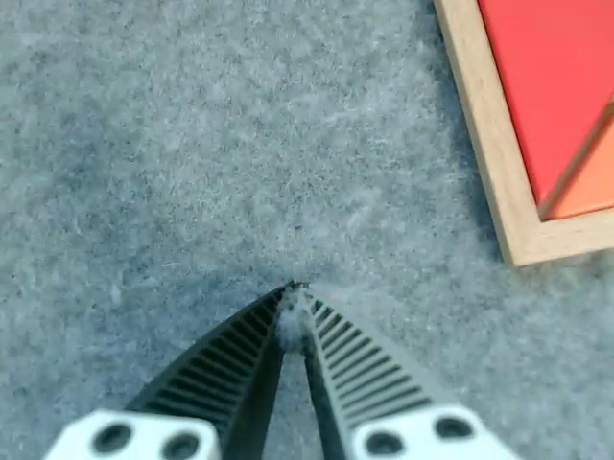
Operator: Give me the range from the camera to the spot at column 530, row 228. Answer in cm.
Robot: 11.7 centimeters.
Operator: Straight-line distance, the spot at column 231, row 129 to the spot at column 430, row 287? Answer in cm.
Robot: 8.2 centimeters.
Operator: What is the direct line distance between the spot at column 390, row 239 and the spot at column 473, row 241? Answer in cm.
Robot: 2.4 centimeters.
Operator: Verify: the spot at column 170, row 193 has smaller depth from the camera than the spot at column 473, row 241. Yes or no?
Robot: No.
